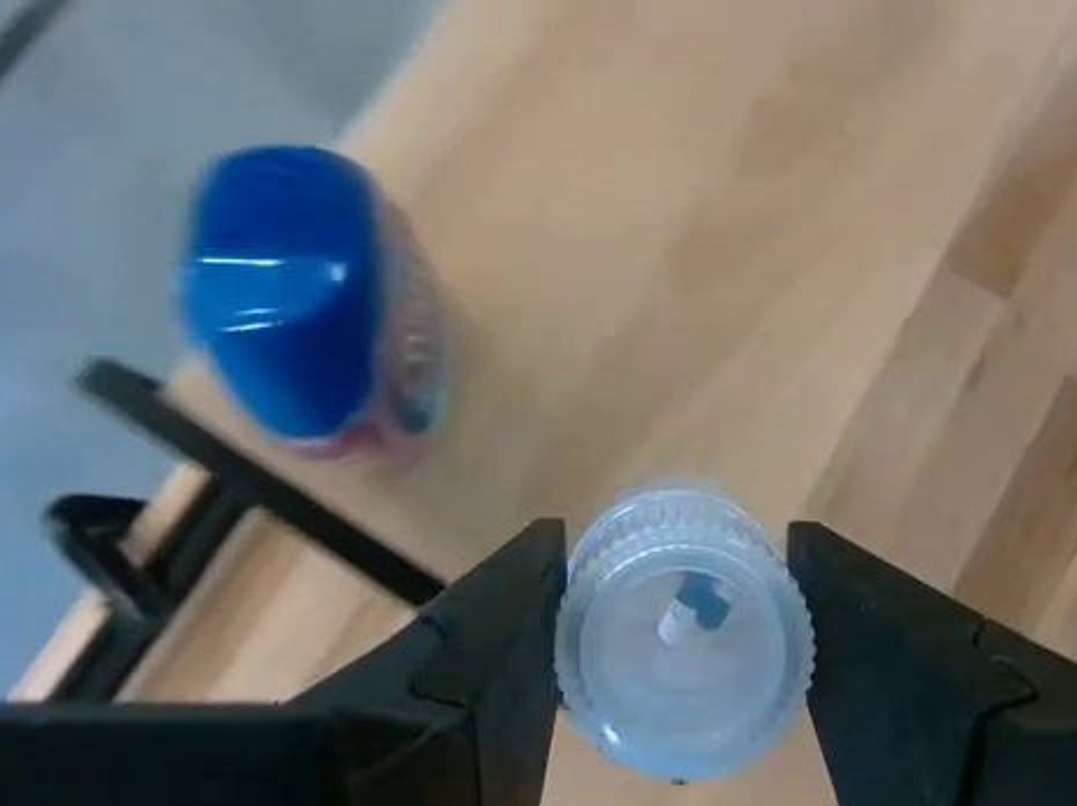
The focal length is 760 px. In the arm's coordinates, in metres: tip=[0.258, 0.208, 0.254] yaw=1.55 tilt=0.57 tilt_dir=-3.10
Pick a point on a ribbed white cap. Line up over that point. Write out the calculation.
Ribbed white cap: at (681, 631)
Where the gripper would land: (689, 558)
Error right in the picture ≈ -0.002 m
Error up in the picture ≈ -0.010 m
Picture right, in the arm's axes = (cos(yaw), sin(yaw)) = (cos(1.55), sin(1.55)) = (0.021, 1.000)
Picture up, in the arm's axes = (-sin(yaw), cos(yaw)) = (-1.000, 0.021)
Move = error right × picture right + error up × picture up = -0.002 × (0.021, 1.000) + (-0.010) × (-1.000, 0.021) = (0.010, -0.002) m
New position = tip + move = (0.258, 0.208) + (0.010, -0.002) = (0.268, 0.206) m
Distance to move = √(0.010² + (-0.002)²) = 0.010 m
Lined up to begin with (within 0.02 m)? 0.010 < 0.02, so yes
